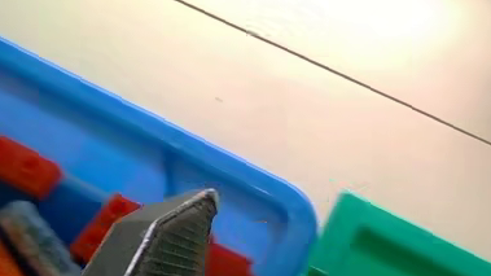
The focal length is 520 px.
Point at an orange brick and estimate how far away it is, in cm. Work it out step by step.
Pixel: (5, 158)
Edge pixels: (10, 183), (28, 148)
Span in the image = sqrt((28 - 10)**2 + (183 - 148)**2) = 39 px
Real span ~ 1.5 cm
Depth = focal length * real span / span in the image = 520 * 1.5 / 39 = 20.0 cm
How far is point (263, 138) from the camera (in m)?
0.260
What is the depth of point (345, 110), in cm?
28.9
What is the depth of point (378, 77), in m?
0.309
